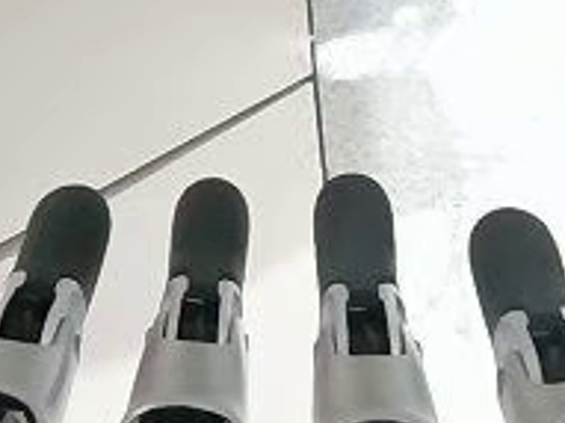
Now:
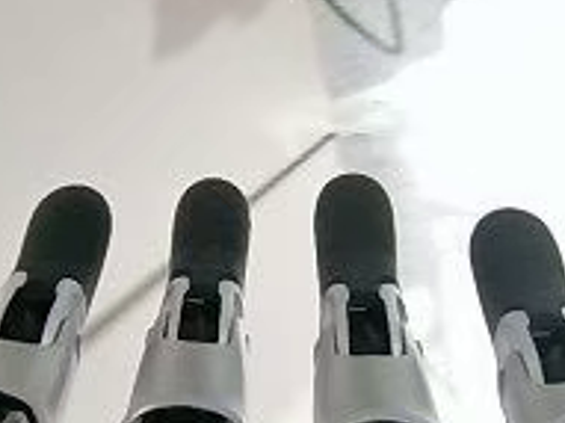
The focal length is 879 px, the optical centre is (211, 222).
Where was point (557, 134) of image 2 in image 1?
[533, 96]
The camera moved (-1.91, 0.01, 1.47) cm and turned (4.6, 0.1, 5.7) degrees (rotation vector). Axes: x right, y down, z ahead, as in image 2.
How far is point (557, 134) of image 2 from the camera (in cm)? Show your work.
Match in image 1: (533, 96)
Lens distortion: small
With the camera's turn undone = (533, 96) rotated by (-4.6, -0.1, -5.7) degrees = (518, 136)
Disparity in x = 518 - 557 = -39 px
Pixels from centre = 518 - 211 = 307 px
Depth = (focal length * move right - pixels from centre * move ahead) / disparity = (879 * (-1.91) - 307 * 1.47) / (-39) = (-1678.89 - 451.29) / (-39) = -2130.18 / (-39) = 54.6 cm
